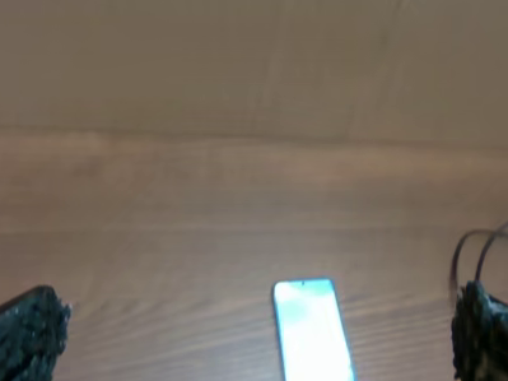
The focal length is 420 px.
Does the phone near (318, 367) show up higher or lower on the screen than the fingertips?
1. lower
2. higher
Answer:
1. lower
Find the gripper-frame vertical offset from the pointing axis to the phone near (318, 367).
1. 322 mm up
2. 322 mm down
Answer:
2. 322 mm down
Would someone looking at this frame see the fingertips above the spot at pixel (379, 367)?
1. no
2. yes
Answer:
2. yes
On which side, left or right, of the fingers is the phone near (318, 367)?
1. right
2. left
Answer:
1. right
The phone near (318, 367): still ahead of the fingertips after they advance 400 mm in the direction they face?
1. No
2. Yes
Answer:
1. No
